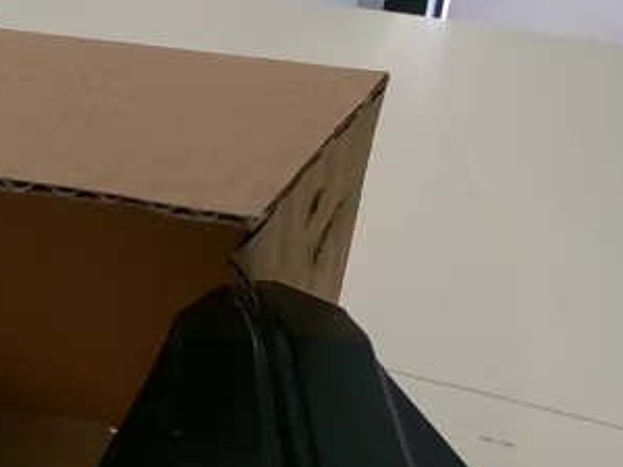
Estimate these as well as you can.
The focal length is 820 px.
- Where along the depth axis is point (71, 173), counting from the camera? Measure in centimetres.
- 9.2 centimetres
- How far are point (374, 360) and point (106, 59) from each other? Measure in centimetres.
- 6.9 centimetres
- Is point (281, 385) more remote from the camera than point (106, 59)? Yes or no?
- No
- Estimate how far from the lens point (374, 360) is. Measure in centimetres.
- 7.6 centimetres
